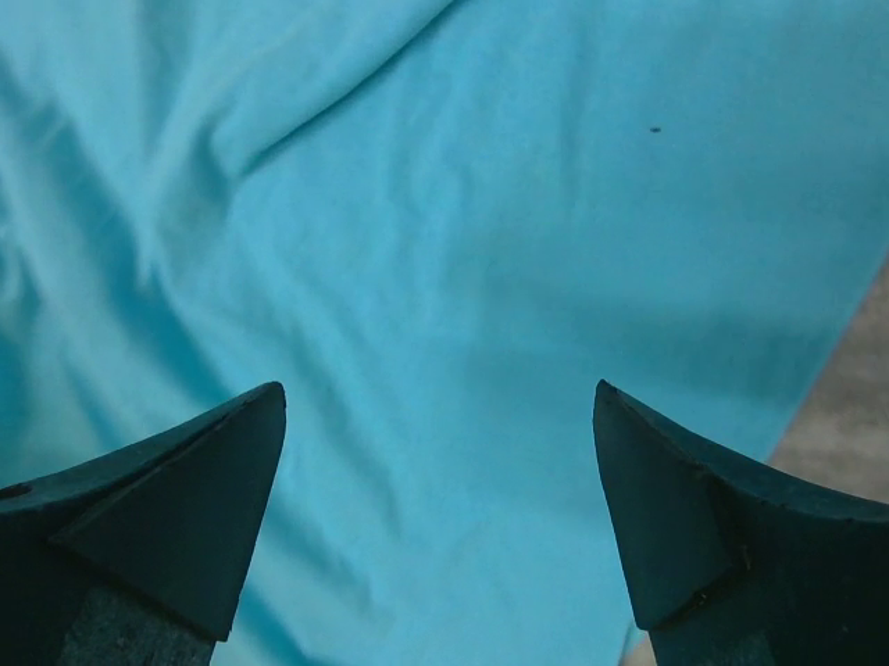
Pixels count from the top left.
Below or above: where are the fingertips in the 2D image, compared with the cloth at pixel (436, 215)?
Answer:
below
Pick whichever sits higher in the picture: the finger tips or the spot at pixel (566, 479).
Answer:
the finger tips
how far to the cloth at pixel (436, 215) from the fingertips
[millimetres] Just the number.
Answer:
88
